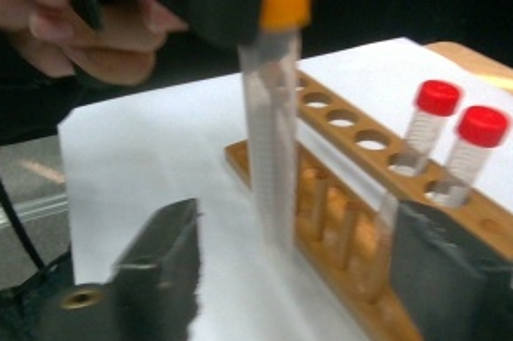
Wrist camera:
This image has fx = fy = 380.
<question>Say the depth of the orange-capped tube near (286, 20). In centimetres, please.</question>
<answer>9.7 centimetres or so.</answer>
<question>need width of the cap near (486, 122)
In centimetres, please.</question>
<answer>Around 1.9 centimetres, I'd say.</answer>
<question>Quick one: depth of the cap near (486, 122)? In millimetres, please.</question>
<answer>Around 170 millimetres.</answer>
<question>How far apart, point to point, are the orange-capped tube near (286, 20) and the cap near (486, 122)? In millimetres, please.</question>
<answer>The distance is about 121 millimetres.</answer>
